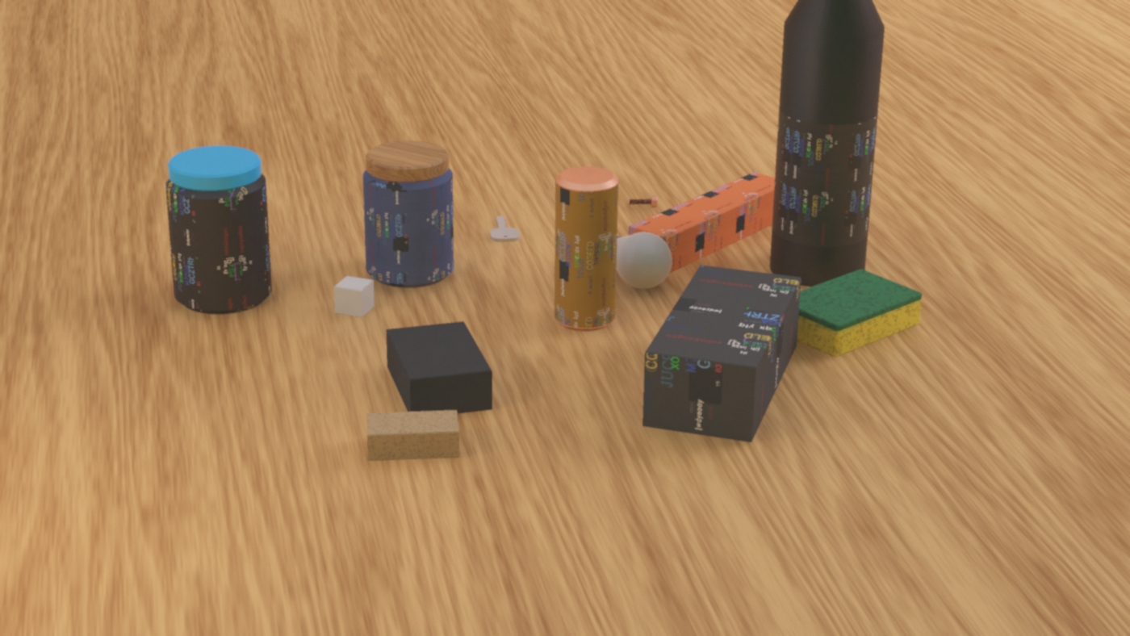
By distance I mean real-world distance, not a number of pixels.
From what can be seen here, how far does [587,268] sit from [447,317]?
13.8 centimetres

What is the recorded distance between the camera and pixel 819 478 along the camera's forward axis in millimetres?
1429

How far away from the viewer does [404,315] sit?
5.543 ft

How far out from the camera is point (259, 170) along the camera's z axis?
1.67m

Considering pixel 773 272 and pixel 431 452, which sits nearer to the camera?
pixel 431 452

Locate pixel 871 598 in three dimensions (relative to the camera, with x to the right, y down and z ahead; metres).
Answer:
(0.203, 0.185, 1.279)

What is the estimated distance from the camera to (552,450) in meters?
1.46

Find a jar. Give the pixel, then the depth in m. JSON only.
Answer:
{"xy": [219, 229], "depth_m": 1.648}

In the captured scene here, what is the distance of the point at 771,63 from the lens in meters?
2.40

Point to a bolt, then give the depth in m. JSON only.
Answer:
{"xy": [645, 201], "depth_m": 1.934}

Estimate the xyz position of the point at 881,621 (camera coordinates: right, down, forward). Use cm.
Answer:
(20.5, 19.7, 125.5)

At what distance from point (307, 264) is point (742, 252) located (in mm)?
408

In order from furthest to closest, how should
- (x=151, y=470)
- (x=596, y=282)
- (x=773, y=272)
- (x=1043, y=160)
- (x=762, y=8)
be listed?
(x=762, y=8), (x=1043, y=160), (x=773, y=272), (x=596, y=282), (x=151, y=470)

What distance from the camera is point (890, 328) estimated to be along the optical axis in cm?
165.6

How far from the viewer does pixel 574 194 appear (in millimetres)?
1609

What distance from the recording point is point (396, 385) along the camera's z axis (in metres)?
1.55

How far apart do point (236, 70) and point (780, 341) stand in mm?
1033

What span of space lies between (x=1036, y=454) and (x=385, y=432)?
1.615 ft

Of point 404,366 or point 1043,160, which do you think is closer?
point 404,366
